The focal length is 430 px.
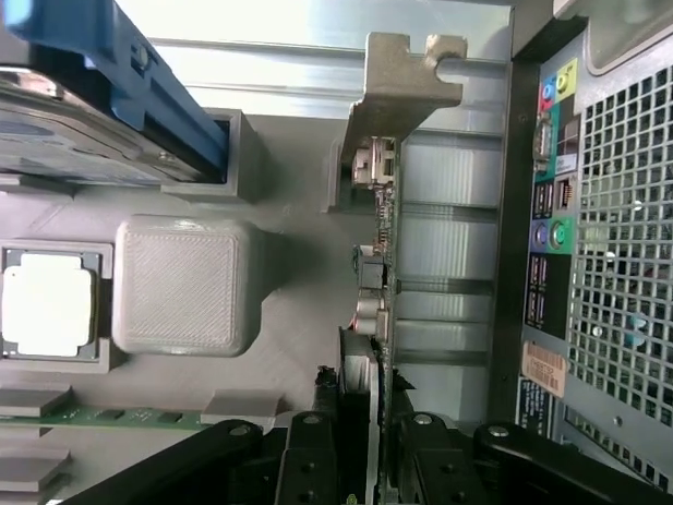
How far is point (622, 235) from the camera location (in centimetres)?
15.0

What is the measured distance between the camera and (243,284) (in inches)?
3.43

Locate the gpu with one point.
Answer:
(375, 238)

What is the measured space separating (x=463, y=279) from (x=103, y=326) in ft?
0.62

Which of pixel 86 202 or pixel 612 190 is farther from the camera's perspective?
pixel 86 202

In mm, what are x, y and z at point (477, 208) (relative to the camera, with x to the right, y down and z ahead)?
(77, -24, 234)

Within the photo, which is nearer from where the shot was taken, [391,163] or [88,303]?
[391,163]

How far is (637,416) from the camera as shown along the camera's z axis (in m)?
0.14

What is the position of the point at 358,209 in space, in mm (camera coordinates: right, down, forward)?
(11, -22, 221)

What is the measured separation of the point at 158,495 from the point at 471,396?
19.4 cm

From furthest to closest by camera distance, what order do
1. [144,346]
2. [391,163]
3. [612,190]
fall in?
[612,190]
[391,163]
[144,346]

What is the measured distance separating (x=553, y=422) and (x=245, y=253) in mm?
204

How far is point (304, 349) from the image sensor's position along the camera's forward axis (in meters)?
0.23

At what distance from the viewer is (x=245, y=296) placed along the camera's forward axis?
88 millimetres

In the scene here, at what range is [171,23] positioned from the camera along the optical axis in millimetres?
228

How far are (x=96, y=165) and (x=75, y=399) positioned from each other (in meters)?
0.14

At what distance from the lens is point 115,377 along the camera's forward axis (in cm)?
22.5

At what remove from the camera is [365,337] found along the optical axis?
5.78 inches
